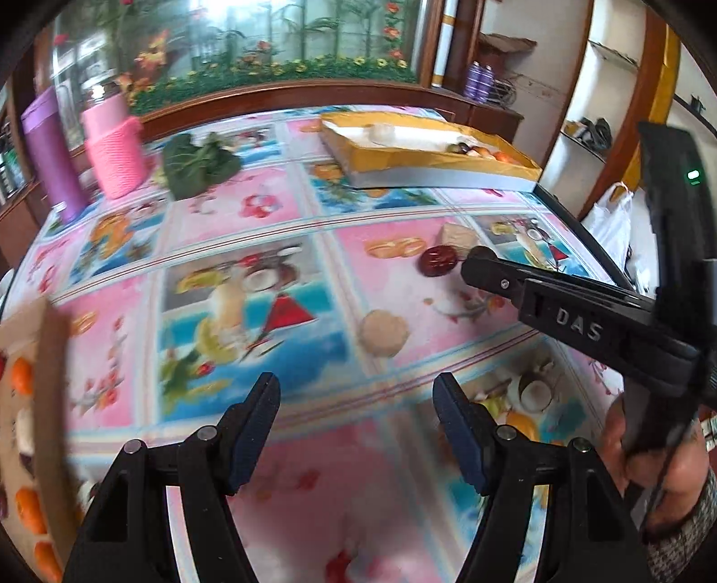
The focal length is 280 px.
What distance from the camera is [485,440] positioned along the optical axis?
0.217 feet

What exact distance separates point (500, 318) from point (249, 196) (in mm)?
259

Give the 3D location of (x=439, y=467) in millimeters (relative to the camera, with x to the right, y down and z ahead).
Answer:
(43, 92, 121)

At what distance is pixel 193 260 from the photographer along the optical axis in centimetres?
19.7

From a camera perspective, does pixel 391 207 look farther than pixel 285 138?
No

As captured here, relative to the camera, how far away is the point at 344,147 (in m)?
0.269

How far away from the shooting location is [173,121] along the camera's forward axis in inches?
31.03

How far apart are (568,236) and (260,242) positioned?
0.368 meters

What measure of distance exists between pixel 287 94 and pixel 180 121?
18.12 inches

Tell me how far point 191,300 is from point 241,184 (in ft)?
0.534

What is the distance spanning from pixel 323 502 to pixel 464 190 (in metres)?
0.342

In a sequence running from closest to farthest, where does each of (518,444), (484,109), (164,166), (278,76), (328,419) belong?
(518,444) → (328,419) → (164,166) → (278,76) → (484,109)

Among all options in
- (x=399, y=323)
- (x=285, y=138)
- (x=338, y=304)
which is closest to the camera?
(x=399, y=323)

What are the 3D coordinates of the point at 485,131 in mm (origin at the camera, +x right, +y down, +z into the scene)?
(680, -863, 1198)

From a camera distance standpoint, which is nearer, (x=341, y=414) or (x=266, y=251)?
(x=341, y=414)

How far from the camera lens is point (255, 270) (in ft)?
0.639

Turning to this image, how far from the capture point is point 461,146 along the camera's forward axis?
1.229 ft

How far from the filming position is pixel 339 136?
272mm

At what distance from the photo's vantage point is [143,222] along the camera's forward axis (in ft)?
0.752

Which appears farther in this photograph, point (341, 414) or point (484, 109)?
point (484, 109)

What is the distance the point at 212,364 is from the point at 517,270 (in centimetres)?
17.6

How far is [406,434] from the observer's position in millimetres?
133

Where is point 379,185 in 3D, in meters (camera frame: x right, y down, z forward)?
(0.022, -0.113, 0.279)
